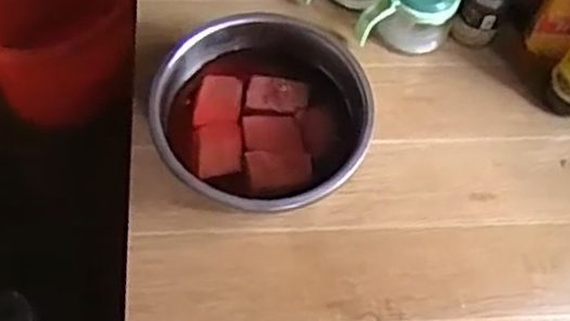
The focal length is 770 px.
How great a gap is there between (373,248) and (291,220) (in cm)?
8.9

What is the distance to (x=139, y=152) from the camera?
822 millimetres

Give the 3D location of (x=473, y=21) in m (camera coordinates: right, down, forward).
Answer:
(0.213, -0.158, 0.871)

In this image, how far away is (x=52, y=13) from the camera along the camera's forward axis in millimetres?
1247

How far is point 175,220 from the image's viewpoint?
0.798 m

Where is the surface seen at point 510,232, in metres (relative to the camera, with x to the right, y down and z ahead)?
(0.235, 0.074, 0.824)

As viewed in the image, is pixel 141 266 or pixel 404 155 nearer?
pixel 141 266

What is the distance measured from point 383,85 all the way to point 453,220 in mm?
173

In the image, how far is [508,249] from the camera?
32.19 inches

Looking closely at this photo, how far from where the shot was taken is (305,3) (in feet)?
3.008

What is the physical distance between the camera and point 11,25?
1242 millimetres

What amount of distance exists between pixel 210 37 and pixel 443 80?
0.923 ft

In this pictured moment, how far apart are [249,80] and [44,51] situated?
0.547 meters

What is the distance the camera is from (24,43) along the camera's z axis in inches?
48.75

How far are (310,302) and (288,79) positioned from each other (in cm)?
23.5

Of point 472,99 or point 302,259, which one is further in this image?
point 472,99

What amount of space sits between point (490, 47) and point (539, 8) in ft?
0.258

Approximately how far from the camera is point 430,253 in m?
0.810

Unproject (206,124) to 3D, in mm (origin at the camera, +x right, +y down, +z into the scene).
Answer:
(-83, -38, 810)

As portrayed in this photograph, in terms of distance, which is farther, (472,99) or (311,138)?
(472,99)

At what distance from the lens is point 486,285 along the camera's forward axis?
0.800 m
